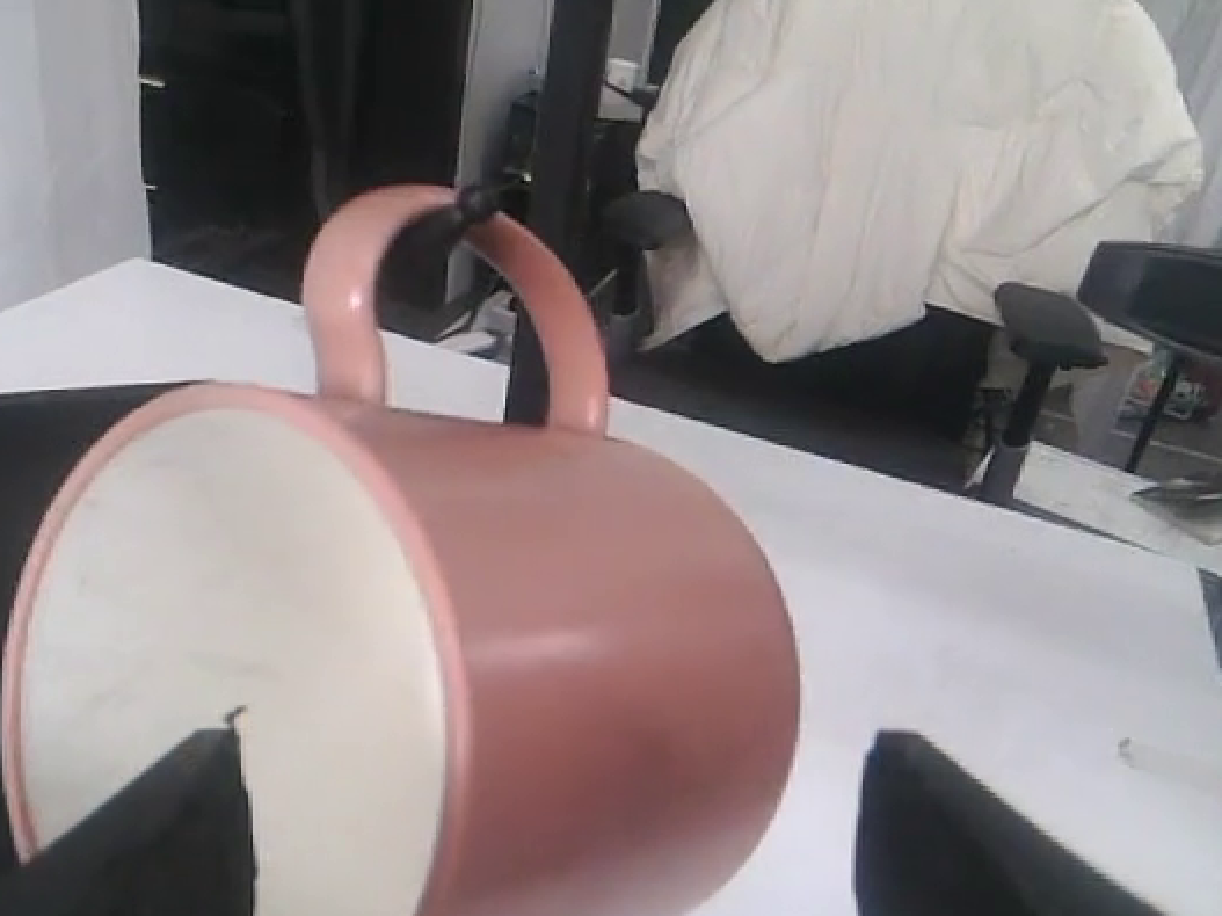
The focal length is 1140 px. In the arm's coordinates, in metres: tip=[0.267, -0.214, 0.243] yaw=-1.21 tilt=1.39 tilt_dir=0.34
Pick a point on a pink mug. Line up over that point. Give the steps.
Pink mug: at (597, 673)
Spot straight below the gripper: (555, 864)
Offset right in the image: about 0.004 m
Offset up in the image: about 0.018 m
Image right, in the arm's axes = (cos(yaw), sin(yaw)) = (cos(-1.21), sin(-1.21)) = (0.353, -0.936)
Image up, in the arm's axes = (-sin(yaw), cos(yaw)) = (0.936, 0.353)
Move = offset right * image right + offset up * image up = 0.004 * (0.353, -0.936) + 0.018 * (0.936, 0.353) = (0.018, 0.003) m
Goal = tip + move = (0.267, -0.214) + (0.018, 0.003) = (0.285, -0.211) m
Distance to move = sqrt(0.018^2 + 0.003^2) = 0.018 m
Lined up to begin with (within 0.02 m)? 0.018 < 0.02, so yes
